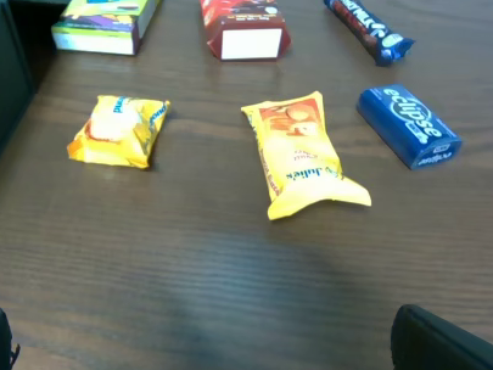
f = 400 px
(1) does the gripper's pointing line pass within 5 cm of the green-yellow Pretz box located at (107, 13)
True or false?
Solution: False
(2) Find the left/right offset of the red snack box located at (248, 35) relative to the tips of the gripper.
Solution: 4.8 cm right
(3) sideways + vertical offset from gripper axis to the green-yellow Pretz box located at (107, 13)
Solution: 8.7 cm left, then 7.2 cm up
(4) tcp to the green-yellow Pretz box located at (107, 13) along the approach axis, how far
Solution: About 34.8 cm
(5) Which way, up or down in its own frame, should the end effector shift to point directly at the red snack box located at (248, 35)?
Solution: Up
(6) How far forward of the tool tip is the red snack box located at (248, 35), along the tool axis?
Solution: About 32.0 cm
